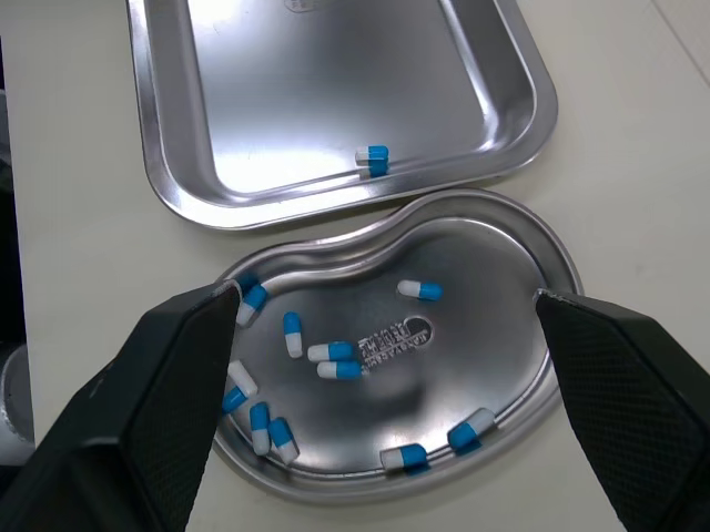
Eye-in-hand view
Q: Need the closer of the point at (449, 464) and the point at (638, 293) to the camera.
A: That's the point at (449, 464).
Q: Please tell me the depth of the point at (526, 96) as seen from the camera. (in millimeters)
A: 227 mm from the camera.
Q: How far is it from the point at (330, 477) over to the point at (467, 192)? (in millimeters)
A: 147 mm or so.
Q: What depth does the camera see the point at (526, 211) at? (in millimeters)
A: Somewhere near 205 mm.
Q: Along the viewing direction, how far away is the point at (467, 192)? (in millimeters)
A: The point at (467, 192) sits about 214 mm away.
